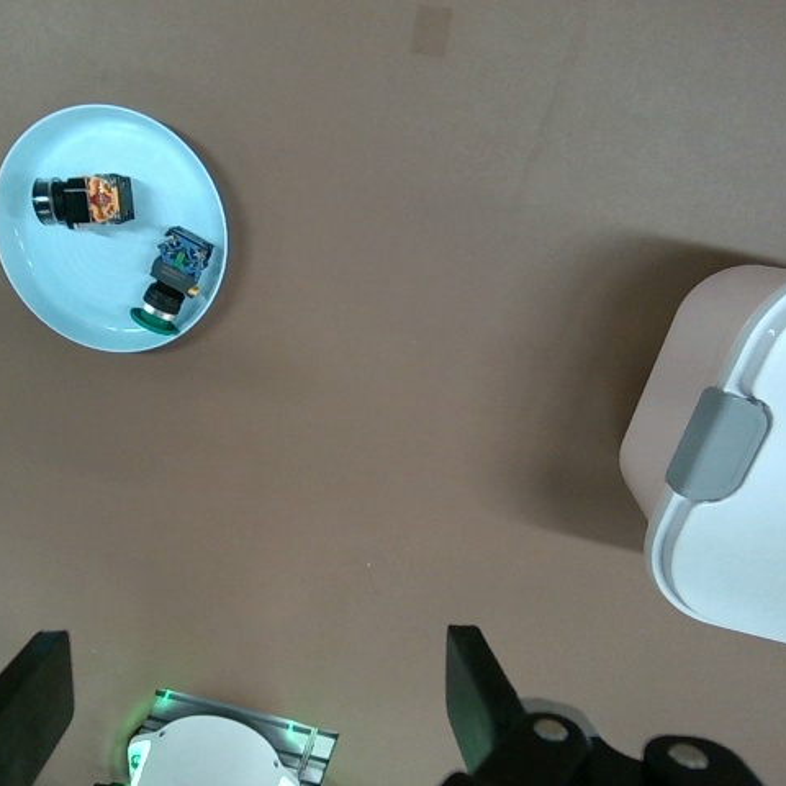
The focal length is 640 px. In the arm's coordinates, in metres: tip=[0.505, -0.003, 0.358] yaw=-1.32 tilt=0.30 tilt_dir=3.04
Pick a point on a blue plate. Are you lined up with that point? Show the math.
Blue plate: at (81, 279)
Where the gripper would land: (338, 309)
Error right in the image ≈ -0.208 m
Error up in the image ≈ 0.024 m
Image right, in the arm's axes = (cos(yaw), sin(yaw)) = (cos(-1.32), sin(-1.32)) = (0.248, -0.969)
Image up, in the arm's axes = (-sin(yaw), cos(yaw)) = (0.969, 0.248)
Move = error right · image right + error up · image up = -0.208 · (0.248, -0.969) + 0.024 · (0.969, 0.248) = (-0.028, 0.208) m
Goal = tip + move = (0.505, -0.003) + (-0.028, 0.208) = (0.477, 0.205) m
Length of the move = √((-0.028)² + 0.208²) = 0.210 m
Lined up (within 0.02 m)? 0.210 ≥ 0.02, so no
